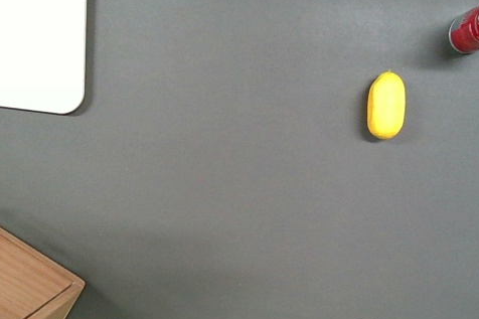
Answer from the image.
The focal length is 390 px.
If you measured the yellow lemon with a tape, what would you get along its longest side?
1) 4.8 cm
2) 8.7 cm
2
